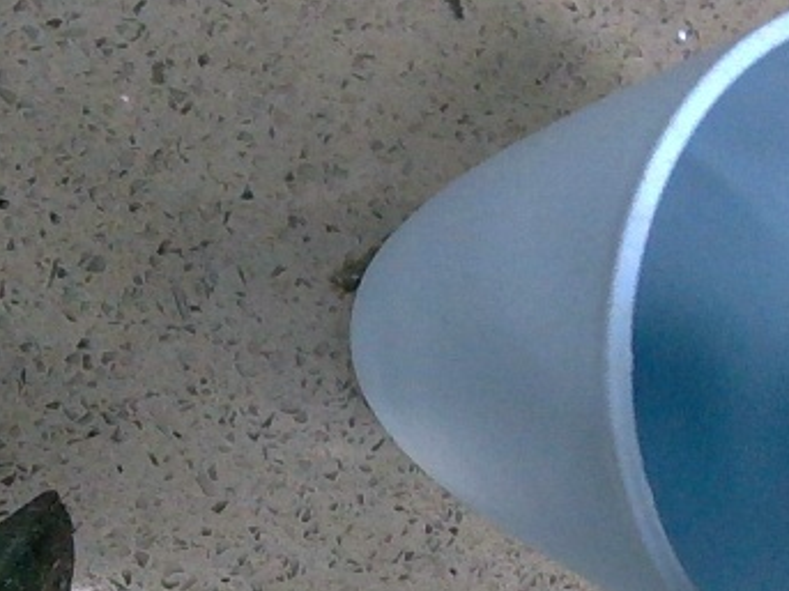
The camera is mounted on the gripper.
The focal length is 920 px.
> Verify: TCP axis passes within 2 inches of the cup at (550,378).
Yep
